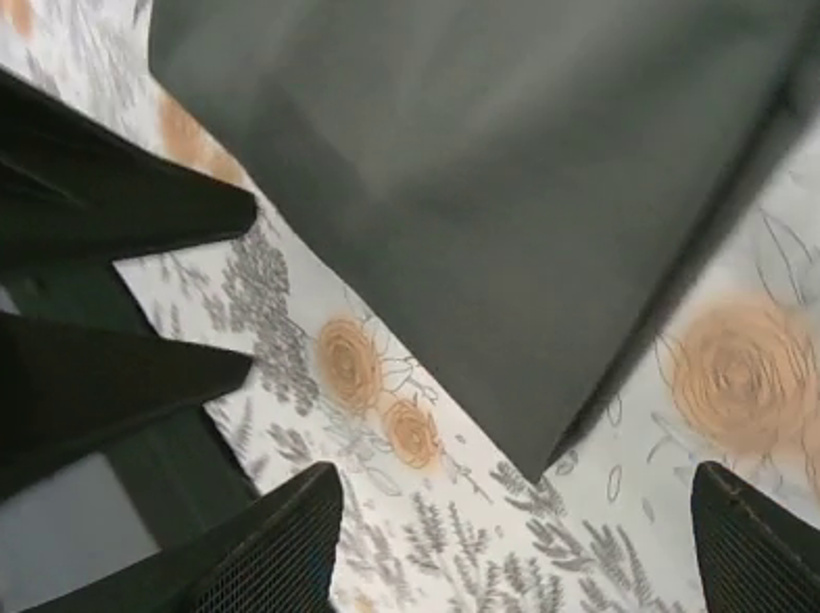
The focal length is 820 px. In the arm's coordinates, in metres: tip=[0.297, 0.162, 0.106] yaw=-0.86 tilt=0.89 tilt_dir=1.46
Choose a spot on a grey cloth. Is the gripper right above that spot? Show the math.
Grey cloth: at (491, 80)
Where the gripper would land: (748, 377)
Offset right in the picture ≈ -0.067 m
Offset up in the picture ≈ 0.077 m
Picture right, in the arm's axes = (cos(yaw), sin(yaw)) = (cos(-0.86), sin(-0.86)) = (0.652, -0.758)
Picture up, in the arm's axes = (-sin(yaw), cos(yaw)) = (0.758, 0.652)
Move = offset right × picture right + offset up × picture up = -0.067 × (0.652, -0.758) + 0.077 × (0.758, 0.652) = (0.015, 0.101) m
Goal = tip + move = (0.297, 0.162) + (0.015, 0.101) = (0.312, 0.263) m
Length of the move = √(0.015² + 0.101²) = 0.102 m
Lined up (within 0.02 m)? 0.102 ≥ 0.02, so no
